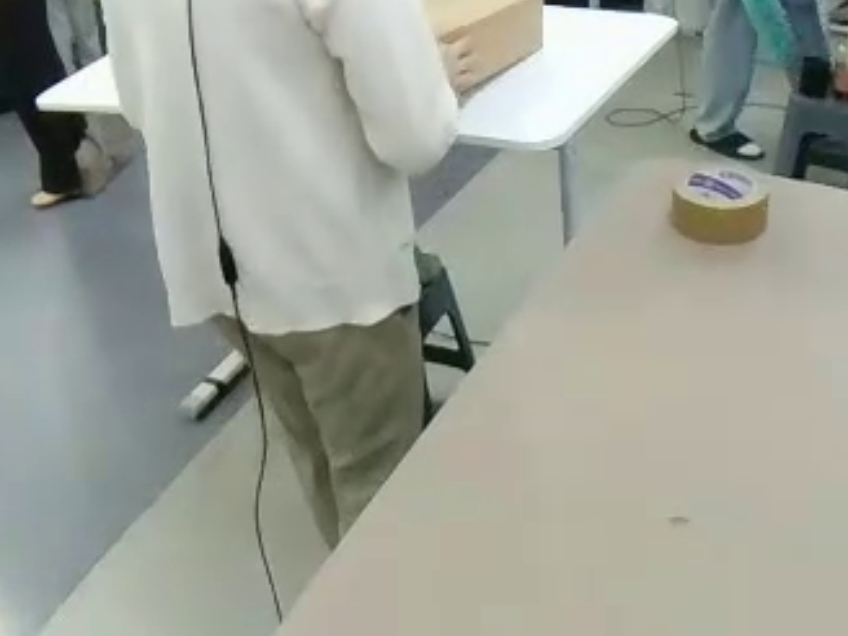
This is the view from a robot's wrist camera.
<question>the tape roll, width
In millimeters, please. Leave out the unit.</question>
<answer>104</answer>
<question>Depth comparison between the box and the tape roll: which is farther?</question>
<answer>box</answer>
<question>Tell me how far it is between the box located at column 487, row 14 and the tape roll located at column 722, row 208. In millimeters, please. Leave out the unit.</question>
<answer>621</answer>
